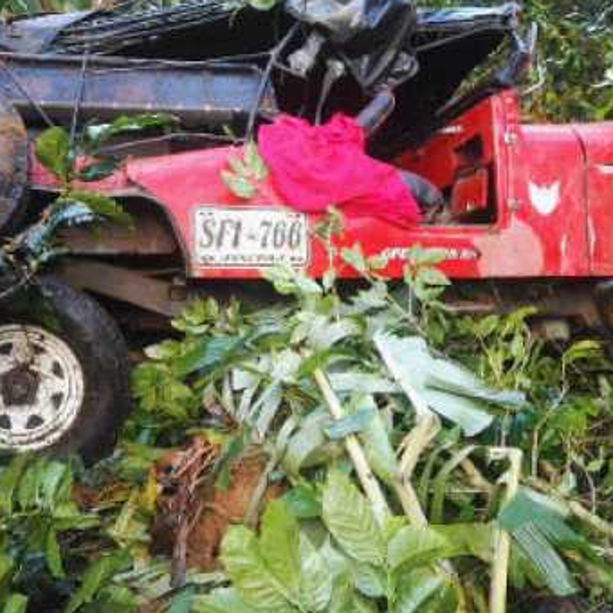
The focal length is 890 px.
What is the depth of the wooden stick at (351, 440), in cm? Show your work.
Edge pixels: (315, 371), (386, 516)
Actual size ≈ 28.1 cm
Size in the image = sqrt((386 - 315)^2 + (516 - 371)^2) = 161 px
Depth = focal length * actual size / size in the image = 890 * 28.1 / 161 = 155.3 cm
